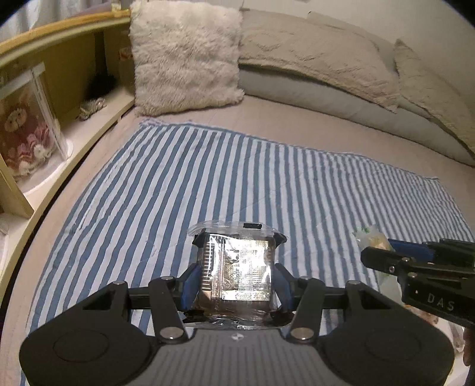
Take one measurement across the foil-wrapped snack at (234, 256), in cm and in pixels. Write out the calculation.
Real size: about 6.2 cm
Edge pixels: (228, 316), (238, 223)
Apparent size = sqrt((238 - 228)^2 + (316 - 223)^2) = 94 px
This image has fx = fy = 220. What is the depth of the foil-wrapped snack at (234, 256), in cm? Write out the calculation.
Depth = focal length * real size / apparent size = 220 * 6.2 / 94 = 14.5 cm
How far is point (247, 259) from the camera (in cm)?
14.0
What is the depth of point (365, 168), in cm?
47.6
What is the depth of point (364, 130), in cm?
68.1
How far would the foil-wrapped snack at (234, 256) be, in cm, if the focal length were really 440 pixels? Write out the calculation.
Depth = focal length * real size / apparent size = 440 * 6.2 / 94 = 29.0 cm
